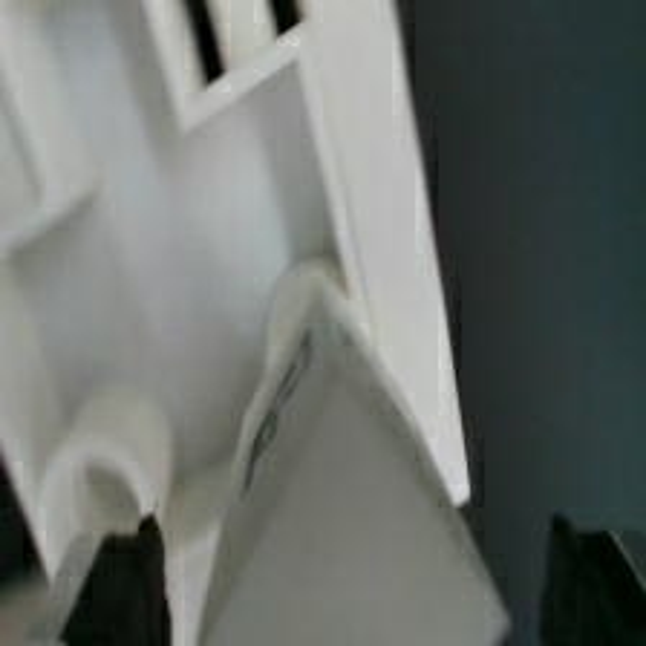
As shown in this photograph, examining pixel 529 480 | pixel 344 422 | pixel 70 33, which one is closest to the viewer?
pixel 344 422

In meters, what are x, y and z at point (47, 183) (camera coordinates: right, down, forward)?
(-0.071, -0.019, 0.115)

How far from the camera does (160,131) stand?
14.1cm

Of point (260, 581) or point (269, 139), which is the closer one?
point (260, 581)

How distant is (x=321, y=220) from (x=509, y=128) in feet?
0.217

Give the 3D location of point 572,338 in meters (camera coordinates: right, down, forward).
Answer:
(0.092, 0.004, 0.172)

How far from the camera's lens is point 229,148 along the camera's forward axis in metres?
0.144

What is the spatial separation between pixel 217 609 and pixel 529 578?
159 mm

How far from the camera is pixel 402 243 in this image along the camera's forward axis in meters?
0.129

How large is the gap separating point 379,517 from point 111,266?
0.112 m

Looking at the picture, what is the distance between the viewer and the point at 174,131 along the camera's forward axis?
0.141 meters

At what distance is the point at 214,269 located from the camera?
15.0 centimetres

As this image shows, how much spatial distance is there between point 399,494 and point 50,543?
114 mm

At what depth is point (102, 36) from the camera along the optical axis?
0.439 feet

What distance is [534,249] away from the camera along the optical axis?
164 millimetres

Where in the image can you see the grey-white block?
[347,477]

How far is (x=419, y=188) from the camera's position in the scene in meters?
0.126
